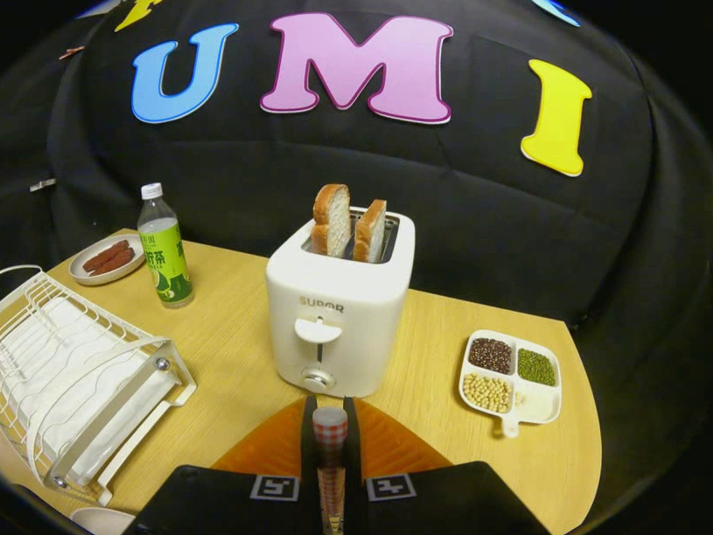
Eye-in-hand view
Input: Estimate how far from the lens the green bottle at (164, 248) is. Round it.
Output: 33 cm.
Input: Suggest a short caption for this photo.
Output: Gripper facing a toaster on a table
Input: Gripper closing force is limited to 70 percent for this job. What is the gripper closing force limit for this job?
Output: The gripper closing force is limited to 70 percent.
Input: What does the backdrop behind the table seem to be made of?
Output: Black fabric
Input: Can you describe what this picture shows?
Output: A white toaster holding two slices of bread stands on a wooden table with a drink bottle, a plate of food, a wire rack and a divided dish of beans, in front of a black cloth with colourful letters.
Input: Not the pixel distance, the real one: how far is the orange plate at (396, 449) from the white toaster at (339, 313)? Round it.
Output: 15 cm.
